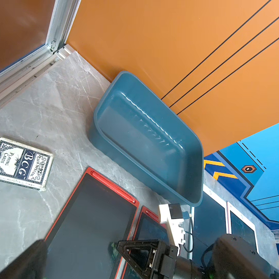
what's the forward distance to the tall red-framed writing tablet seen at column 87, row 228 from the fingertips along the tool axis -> 16.6cm forward.
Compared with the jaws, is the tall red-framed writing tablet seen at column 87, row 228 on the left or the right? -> It's left for the tall red-framed writing tablet seen at column 87, row 228.
